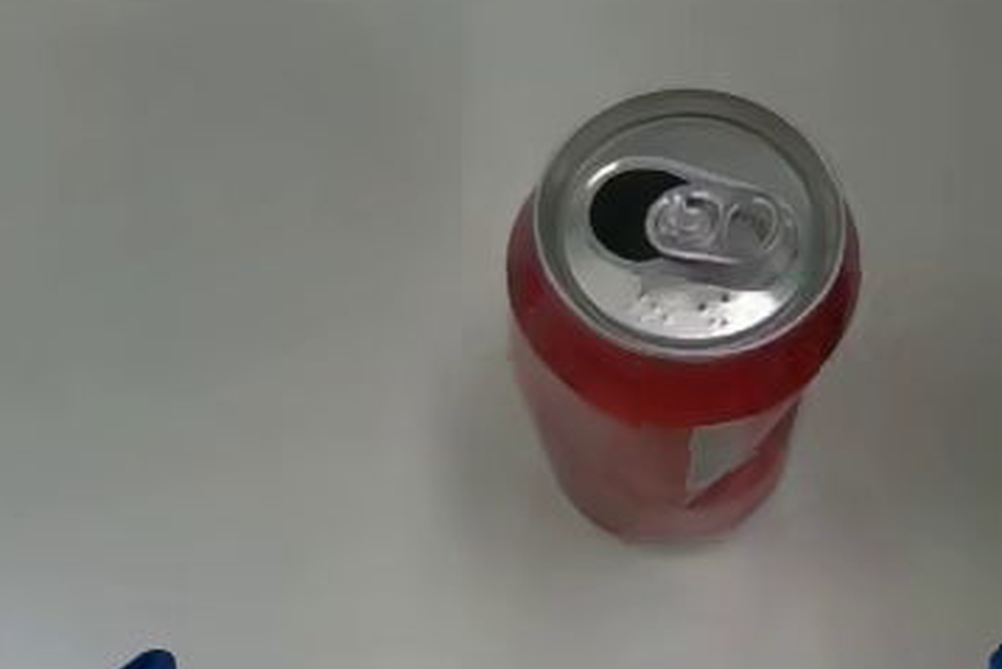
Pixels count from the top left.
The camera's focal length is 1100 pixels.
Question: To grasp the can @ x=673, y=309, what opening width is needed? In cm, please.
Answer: 6 centimeters wide.

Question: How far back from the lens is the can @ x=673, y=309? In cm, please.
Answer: It's 19 centimeters away.

